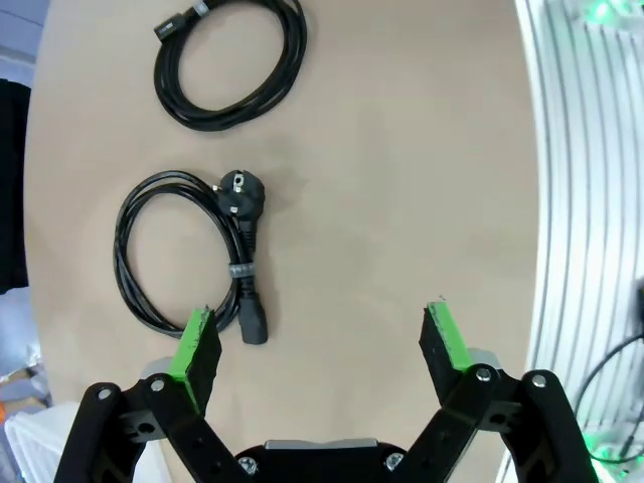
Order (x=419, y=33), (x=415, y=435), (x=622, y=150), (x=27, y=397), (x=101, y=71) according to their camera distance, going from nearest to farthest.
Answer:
(x=419, y=33) < (x=415, y=435) < (x=101, y=71) < (x=622, y=150) < (x=27, y=397)

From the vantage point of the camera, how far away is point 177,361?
107mm

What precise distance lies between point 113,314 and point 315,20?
364 mm

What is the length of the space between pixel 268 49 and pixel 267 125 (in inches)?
2.86

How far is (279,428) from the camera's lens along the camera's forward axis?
0.328 meters

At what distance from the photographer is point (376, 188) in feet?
0.941

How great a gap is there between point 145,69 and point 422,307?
1.165 ft

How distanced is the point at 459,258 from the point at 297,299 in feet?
0.457

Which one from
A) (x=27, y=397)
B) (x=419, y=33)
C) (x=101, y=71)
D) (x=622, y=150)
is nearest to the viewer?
(x=419, y=33)

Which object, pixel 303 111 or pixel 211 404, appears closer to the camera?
pixel 303 111

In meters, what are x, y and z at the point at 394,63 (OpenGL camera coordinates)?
(0.061, 0.152, -0.273)

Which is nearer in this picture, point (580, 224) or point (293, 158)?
point (293, 158)

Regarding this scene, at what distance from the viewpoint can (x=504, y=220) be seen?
0.882 feet

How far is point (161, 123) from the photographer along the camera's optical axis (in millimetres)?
319

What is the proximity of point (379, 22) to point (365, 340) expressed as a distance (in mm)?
275

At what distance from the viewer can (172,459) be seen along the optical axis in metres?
0.363

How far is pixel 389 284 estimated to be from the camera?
0.292 meters

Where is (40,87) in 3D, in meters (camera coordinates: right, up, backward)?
(-0.380, 0.217, -0.352)

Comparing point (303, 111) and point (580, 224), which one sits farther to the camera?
point (580, 224)

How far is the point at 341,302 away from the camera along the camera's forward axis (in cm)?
30.2

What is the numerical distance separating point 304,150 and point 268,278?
0.113m

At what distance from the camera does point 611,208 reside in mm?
370

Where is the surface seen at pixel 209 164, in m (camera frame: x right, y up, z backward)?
(-0.101, 0.074, -0.312)
